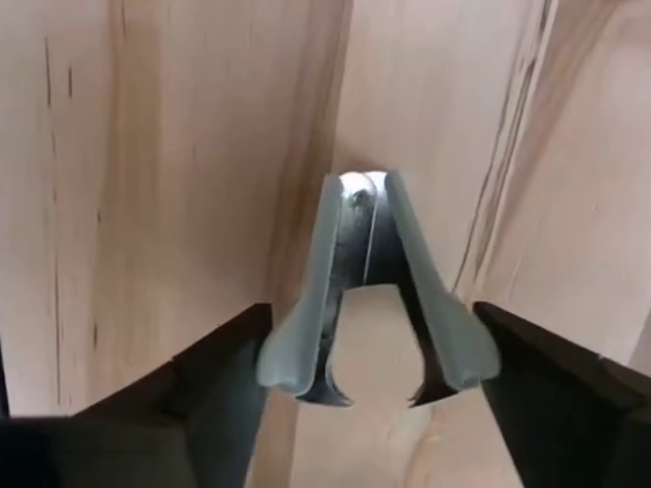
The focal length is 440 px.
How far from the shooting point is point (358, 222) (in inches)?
3.78

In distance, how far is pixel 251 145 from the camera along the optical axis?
111mm

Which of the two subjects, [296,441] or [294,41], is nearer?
[294,41]

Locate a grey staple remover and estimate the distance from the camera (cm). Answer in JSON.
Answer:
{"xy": [431, 301], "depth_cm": 8.4}

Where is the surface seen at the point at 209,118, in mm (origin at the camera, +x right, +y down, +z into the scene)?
(-29, -31, 110)

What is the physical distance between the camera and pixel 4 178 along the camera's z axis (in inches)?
4.76

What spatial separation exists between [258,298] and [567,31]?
0.099 metres

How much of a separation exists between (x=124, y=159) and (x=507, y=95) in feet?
0.318

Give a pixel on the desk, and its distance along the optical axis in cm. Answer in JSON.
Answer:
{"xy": [139, 161], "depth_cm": 11.5}

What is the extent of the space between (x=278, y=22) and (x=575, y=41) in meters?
0.067

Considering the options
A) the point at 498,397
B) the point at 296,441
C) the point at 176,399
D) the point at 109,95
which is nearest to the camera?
the point at 176,399

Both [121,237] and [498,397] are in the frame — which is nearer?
[498,397]

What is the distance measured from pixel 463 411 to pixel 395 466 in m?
0.028

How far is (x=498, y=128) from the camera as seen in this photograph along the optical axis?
103 mm

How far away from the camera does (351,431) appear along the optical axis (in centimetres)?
13.2

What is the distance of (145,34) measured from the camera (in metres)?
0.106

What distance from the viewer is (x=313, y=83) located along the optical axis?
105mm

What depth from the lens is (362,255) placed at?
0.315 feet

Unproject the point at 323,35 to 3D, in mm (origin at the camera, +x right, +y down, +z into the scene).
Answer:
(0, -48, 101)
